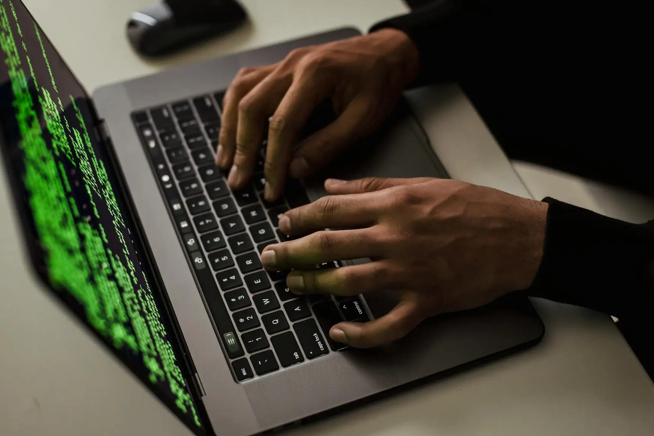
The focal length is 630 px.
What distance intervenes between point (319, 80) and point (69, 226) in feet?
1.32

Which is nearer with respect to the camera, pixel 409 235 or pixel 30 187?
pixel 30 187

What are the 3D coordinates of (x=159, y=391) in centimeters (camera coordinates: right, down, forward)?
(-12, 13, 47)

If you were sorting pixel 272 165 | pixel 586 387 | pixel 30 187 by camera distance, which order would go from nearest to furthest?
pixel 30 187 → pixel 586 387 → pixel 272 165

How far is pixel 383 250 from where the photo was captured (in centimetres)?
64

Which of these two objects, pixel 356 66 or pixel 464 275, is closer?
pixel 464 275

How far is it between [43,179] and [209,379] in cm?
25

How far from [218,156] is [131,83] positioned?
0.54 feet

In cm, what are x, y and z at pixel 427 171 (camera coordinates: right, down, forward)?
(12, -6, 76)

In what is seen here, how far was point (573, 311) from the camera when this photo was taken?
664 mm

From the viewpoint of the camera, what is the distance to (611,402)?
60cm

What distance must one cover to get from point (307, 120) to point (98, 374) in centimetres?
38

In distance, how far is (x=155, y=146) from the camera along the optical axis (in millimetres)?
767

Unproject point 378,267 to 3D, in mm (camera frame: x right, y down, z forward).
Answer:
(51, 49, 624)

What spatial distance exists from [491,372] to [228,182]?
0.36 meters

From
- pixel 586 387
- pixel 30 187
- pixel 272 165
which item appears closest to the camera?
pixel 30 187

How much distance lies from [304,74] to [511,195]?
0.93 ft

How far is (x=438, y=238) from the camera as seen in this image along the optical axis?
25.7 inches

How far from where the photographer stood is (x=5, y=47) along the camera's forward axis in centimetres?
49

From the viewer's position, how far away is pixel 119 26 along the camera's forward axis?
87 cm

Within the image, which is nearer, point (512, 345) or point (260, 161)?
point (512, 345)

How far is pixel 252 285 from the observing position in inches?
25.7

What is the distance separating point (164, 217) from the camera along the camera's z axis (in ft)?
2.32
